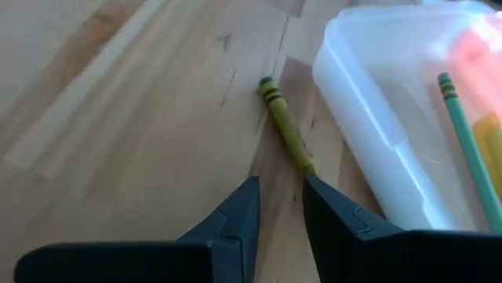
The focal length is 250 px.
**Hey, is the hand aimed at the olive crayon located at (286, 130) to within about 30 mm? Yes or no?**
Yes.

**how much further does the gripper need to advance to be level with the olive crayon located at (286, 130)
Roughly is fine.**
Close to 1 in.

